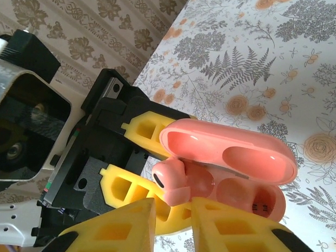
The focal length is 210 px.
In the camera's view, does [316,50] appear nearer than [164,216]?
No

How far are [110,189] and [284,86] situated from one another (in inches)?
12.75

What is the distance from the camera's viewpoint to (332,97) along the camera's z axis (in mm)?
282

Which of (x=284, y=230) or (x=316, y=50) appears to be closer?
(x=284, y=230)

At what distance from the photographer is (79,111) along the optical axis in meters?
0.14

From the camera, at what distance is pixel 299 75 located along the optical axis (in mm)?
324

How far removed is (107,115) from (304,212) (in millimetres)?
264

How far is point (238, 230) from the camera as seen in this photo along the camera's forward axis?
7.1cm

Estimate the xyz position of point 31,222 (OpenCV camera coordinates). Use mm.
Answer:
(-222, 156, 342)

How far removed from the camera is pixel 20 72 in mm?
74

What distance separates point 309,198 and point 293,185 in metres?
0.02

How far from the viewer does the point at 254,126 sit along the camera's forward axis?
33.9 cm

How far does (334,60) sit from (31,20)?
632mm

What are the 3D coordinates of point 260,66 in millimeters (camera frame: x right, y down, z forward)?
(168, -108, 376)

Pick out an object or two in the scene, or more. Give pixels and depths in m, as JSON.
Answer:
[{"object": "open charging case", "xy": [228, 159], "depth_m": 0.094}]

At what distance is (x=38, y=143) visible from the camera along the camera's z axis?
9.7 cm

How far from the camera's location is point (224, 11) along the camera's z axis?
503 mm

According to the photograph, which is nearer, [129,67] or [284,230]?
[284,230]
